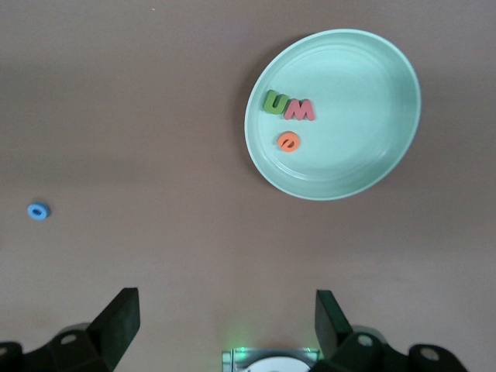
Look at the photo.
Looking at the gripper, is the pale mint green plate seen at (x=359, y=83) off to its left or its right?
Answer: right
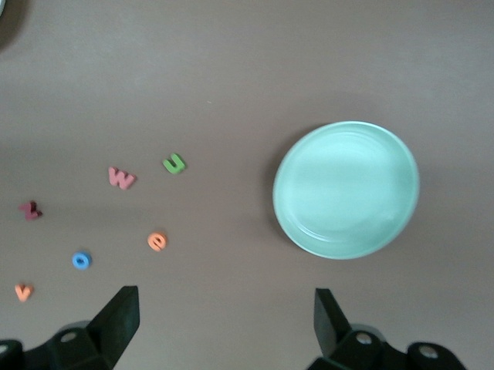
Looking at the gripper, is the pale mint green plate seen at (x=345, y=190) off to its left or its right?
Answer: right
